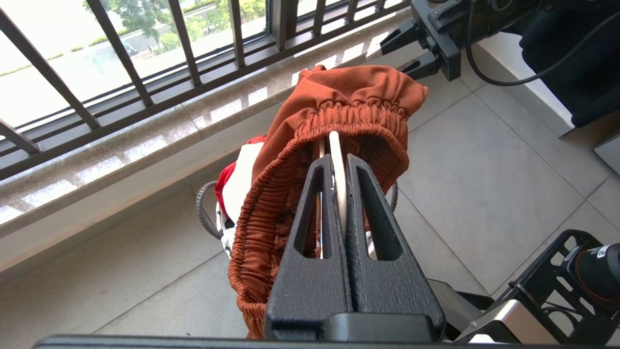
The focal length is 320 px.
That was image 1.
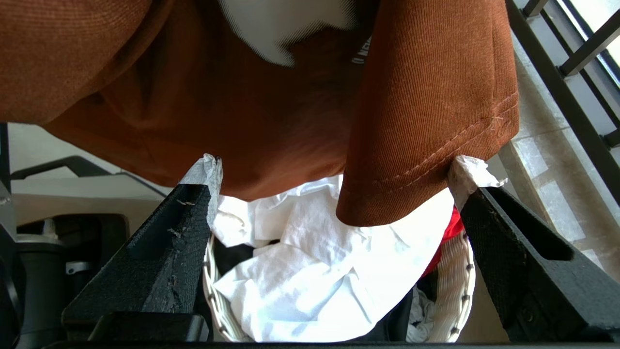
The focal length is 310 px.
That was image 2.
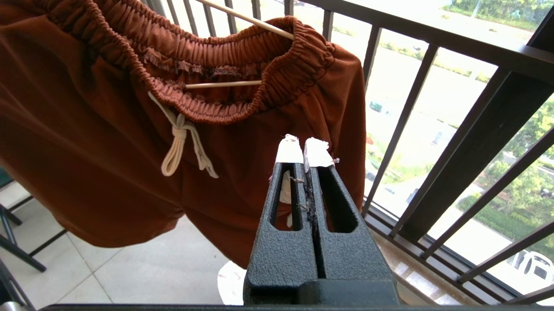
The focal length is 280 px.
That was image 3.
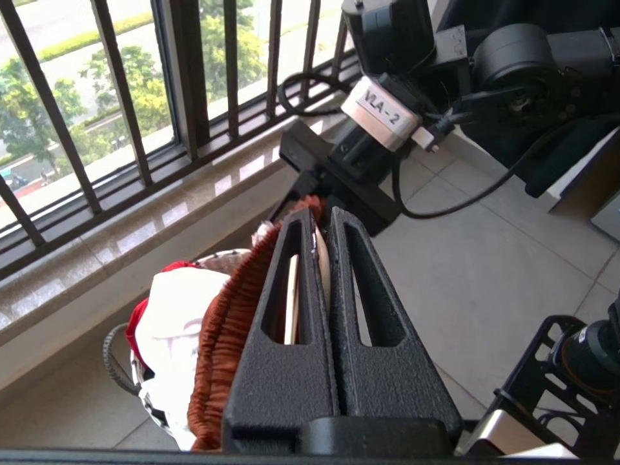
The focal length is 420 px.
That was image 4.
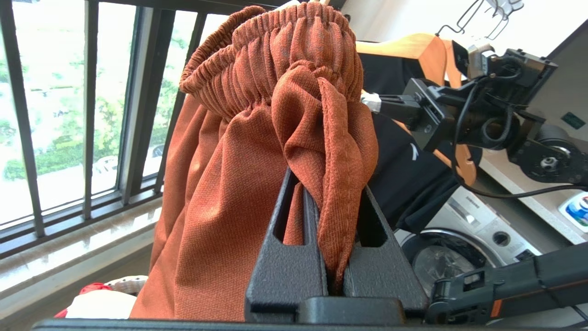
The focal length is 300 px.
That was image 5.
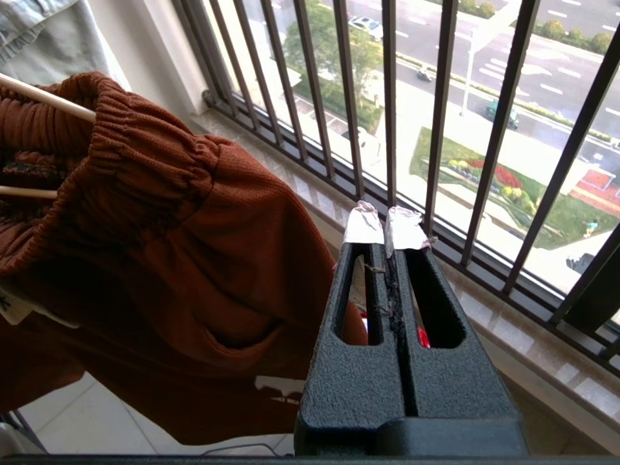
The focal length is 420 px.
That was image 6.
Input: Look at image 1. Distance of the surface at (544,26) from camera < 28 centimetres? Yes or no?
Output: no
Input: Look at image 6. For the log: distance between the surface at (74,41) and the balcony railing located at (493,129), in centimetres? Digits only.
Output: 69.2
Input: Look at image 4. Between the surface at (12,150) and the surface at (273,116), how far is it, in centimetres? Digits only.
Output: 60.4
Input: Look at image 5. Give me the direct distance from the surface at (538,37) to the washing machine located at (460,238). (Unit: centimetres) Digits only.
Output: 73.4
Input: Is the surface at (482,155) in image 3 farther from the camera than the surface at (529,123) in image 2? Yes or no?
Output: yes
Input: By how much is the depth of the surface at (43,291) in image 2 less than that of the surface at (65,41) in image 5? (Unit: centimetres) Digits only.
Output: 23.0
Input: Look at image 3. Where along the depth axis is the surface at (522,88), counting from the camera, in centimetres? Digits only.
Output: 51.7
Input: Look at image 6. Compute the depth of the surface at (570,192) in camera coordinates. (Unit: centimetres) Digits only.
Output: 75.1
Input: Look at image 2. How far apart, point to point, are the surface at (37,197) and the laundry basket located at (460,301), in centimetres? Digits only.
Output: 71.6
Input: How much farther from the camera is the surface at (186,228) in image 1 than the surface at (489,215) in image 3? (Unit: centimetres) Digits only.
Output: 23.2
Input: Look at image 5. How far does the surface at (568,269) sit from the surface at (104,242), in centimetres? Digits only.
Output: 120.5
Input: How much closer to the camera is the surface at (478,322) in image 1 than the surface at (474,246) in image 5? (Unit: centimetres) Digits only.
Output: 55.7
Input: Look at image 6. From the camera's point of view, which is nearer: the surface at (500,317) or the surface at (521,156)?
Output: surface at (521,156)
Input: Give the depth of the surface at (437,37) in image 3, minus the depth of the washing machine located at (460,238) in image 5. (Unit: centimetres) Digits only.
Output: -57.1
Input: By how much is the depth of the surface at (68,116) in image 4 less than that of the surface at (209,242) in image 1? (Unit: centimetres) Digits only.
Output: 20.2
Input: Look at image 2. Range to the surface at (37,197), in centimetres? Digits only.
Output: 56.5
